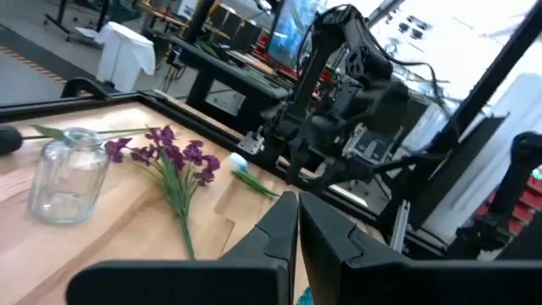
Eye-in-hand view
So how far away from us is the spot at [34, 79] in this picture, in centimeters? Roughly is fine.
230 cm.
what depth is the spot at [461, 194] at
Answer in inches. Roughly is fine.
141 in.
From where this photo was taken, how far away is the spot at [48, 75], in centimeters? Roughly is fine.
248 cm.
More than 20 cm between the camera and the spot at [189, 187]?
Yes.
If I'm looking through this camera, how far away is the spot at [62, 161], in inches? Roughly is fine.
11 in.
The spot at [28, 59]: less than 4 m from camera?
Yes.
